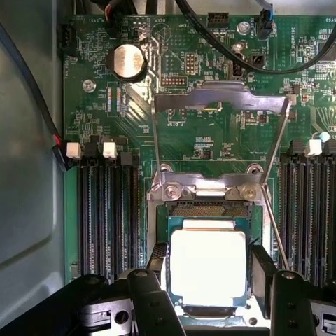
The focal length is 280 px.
Is the spot at pixel (138, 111) less than 20 cm out from the lens? Answer in JSON.
Answer: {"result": true}
What is the depth value of the green motherboard @ (193, 142)? Answer in cm. Answer in JSON.
Answer: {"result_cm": 16.9}
Can you estimate how far the cpu @ (207, 274) is from the green motherboard @ (193, 142)? Answer in cm. Answer in JSON.
Answer: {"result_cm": 7.7}
What depth does the camera see the dull silver load plate @ (221, 99) at? Answer in cm. Answer in JSON.
Answer: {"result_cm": 11.7}
Is the camera more than 34 cm away from the socket @ (207, 209)? Answer in JSON.
Answer: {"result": false}
Given the cpu @ (207, 274) and the spot at pixel (58, 63), return the one farther from the camera. Answer in JSON.
Answer: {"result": "spot at pixel (58, 63)"}
Estimate the distance between the camera and the spot at pixel (155, 210). Answer in cm. Answer in JSON.
Answer: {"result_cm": 16.9}
